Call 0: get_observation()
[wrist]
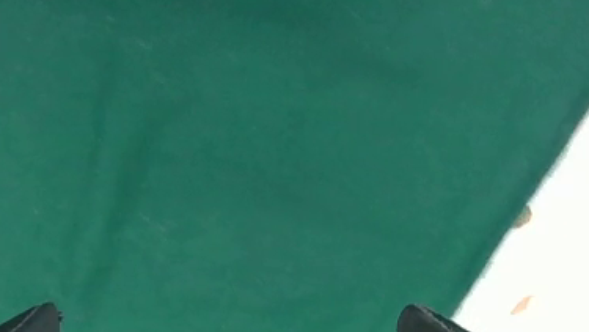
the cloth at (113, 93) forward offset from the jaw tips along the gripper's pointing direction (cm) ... 12.2
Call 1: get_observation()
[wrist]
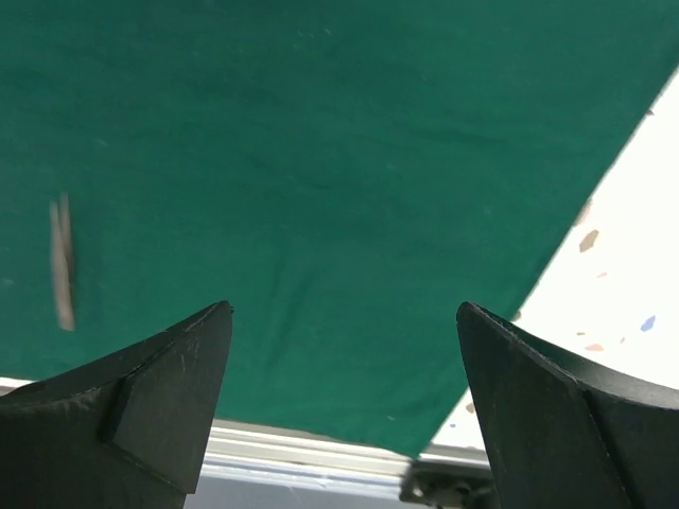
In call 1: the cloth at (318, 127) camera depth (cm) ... 24.2
